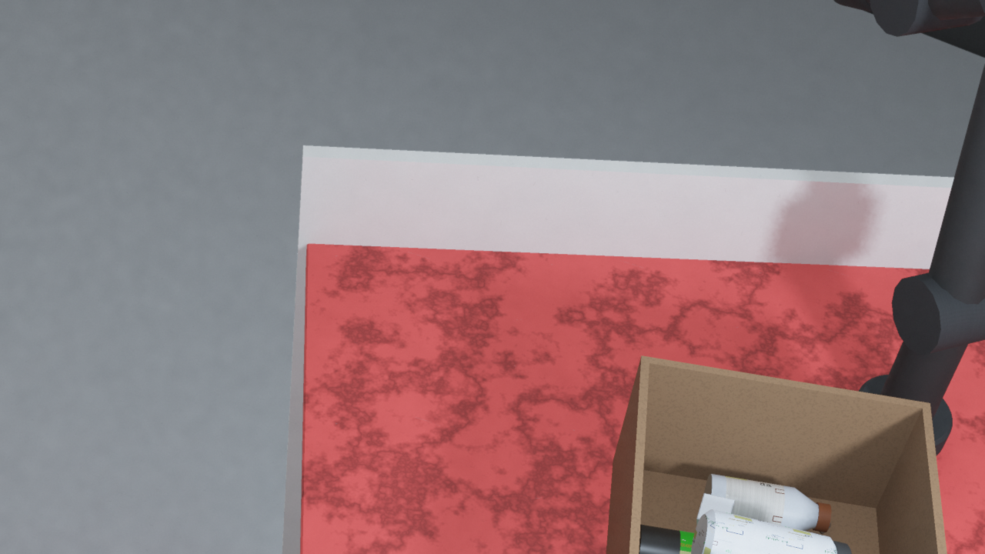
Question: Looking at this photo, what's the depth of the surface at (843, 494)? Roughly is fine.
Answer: ~1.8 m

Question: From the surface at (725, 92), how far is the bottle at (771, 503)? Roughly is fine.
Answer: ~2.0 m

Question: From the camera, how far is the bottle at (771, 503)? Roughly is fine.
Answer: ~1.7 m

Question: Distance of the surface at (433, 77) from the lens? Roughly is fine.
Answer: ~3.5 m

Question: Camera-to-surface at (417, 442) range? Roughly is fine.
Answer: ~1.8 m

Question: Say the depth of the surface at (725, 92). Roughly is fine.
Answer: ~3.6 m

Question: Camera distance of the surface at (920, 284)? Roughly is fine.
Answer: ~1.7 m

